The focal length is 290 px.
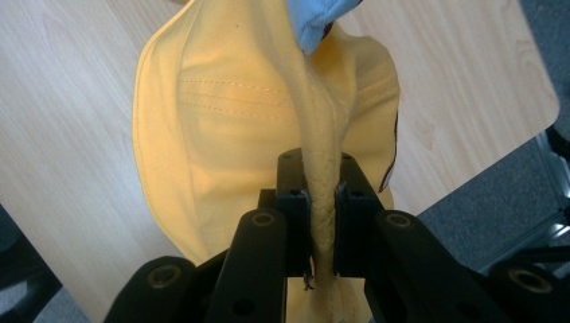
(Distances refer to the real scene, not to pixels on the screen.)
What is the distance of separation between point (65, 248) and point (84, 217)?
0.035m

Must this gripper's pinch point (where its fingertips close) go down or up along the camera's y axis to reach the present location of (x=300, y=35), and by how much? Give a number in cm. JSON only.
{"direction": "up", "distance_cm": 4.4}

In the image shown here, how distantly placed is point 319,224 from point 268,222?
0.019m

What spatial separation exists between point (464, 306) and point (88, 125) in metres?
0.328

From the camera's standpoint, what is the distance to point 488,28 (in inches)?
13.86

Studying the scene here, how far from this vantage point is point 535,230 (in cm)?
111.4

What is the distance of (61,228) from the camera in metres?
0.285

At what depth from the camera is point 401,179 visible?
1.137ft

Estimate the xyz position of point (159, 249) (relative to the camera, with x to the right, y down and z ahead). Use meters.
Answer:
(-0.130, 0.092, 0.303)

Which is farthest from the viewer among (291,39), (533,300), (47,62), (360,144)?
(47,62)

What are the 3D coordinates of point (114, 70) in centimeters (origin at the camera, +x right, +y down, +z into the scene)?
(-16.6, -8.9, 28.4)

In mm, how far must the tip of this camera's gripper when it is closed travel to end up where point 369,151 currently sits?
47

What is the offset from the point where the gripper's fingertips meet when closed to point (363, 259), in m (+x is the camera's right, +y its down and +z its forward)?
(0.013, 0.020, -0.032)

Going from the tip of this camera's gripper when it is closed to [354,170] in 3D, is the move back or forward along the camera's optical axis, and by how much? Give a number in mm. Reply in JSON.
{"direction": "back", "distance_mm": 20}

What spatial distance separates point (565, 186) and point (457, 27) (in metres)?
1.182

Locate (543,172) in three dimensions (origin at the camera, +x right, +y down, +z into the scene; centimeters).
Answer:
(99.1, 4.5, 110.9)

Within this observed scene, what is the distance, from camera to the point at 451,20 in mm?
343

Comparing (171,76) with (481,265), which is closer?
(171,76)

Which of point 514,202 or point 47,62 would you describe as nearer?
point 47,62

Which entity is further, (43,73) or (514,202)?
(514,202)

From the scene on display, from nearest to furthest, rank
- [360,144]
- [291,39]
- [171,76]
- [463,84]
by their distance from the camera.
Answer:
[291,39], [360,144], [171,76], [463,84]

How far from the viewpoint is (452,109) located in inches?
13.84

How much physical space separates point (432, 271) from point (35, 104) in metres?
0.350

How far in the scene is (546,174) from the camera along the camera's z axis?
1.111 meters

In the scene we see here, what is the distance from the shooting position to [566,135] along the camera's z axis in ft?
3.705

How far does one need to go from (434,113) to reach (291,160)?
30.8 centimetres

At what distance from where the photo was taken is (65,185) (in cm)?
28.3
